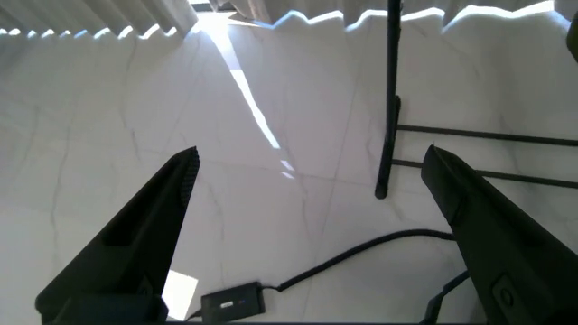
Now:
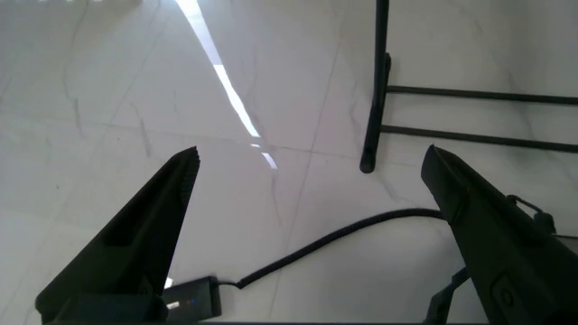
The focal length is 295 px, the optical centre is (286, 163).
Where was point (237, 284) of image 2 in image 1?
[277, 288]
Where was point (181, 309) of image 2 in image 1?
[233, 307]
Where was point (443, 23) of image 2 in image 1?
[446, 68]
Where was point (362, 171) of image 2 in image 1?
[377, 197]
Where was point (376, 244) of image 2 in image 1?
[388, 258]
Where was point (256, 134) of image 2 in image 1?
[287, 164]
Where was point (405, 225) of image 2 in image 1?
[412, 243]
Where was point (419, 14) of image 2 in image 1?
[426, 59]
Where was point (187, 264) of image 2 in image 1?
[236, 271]
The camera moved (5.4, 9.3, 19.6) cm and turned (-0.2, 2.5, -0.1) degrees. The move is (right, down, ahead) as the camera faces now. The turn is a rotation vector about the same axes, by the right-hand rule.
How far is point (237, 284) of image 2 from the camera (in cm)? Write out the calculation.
In image 1: (277, 288)
Lens distortion: small
With the camera's turn undone = (277, 288) rotated by (0.2, -2.5, 0.1) degrees = (264, 287)
Disparity in x = 264 - 237 = 27 px
Pixels from centre = 264 - 286 = -22 px
Depth = (focal length * move right - pixels from centre * move ahead) / disparity = (295 * 5.4 - (-22) * 19.6) / 27 = (1593 - (-431.2)) / 27 = 2024.2 / 27 = 75.0 cm
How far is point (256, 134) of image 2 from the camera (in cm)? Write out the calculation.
In image 1: (287, 164)
Lens distortion: small
With the camera's turn undone = (287, 164) rotated by (0.2, -2.5, 0.1) degrees = (274, 163)
Disparity in y = 163 - 134 = 29 px
Pixels from centre = 163 - 163 = 0 px
Depth = (focal length * move down - pixels from centre * move ahead) / disparity = (295 * 9.3 - 0 * 19.6) / 29 = (2743.5 - 0) / 29 = 2743.5 / 29 = 94.6 cm
